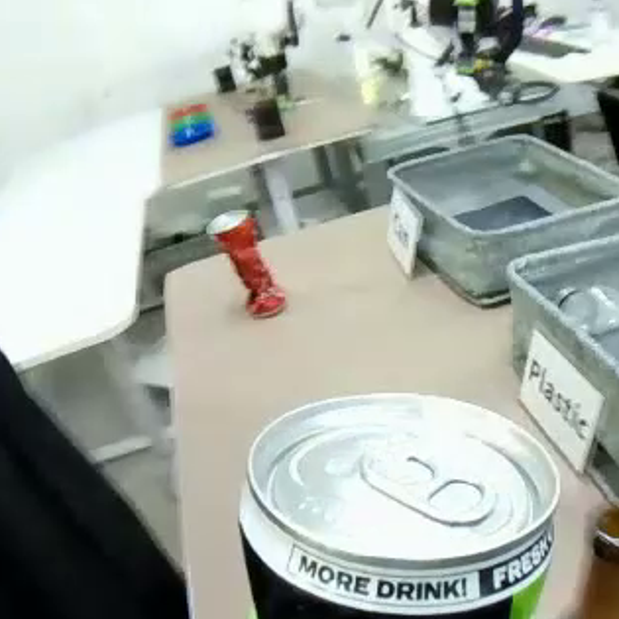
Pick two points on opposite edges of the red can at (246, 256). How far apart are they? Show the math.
Physical span ≈ 13.8 cm
Endpoints: (224, 212), (276, 316)
Span in the image = √((276 - 224)² + (316 - 212)²) = 116 px
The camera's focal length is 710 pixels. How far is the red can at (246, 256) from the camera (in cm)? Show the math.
Depth = focal length · physical span / span in the image = 710 · 13.8 / 116 = 84.5 cm
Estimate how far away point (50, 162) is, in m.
2.394
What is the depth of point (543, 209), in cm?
92.1
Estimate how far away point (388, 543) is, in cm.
10.9
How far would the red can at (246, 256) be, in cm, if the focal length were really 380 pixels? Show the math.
Depth = focal length · physical span / span in the image = 380 · 13.8 / 116 = 45.2 cm
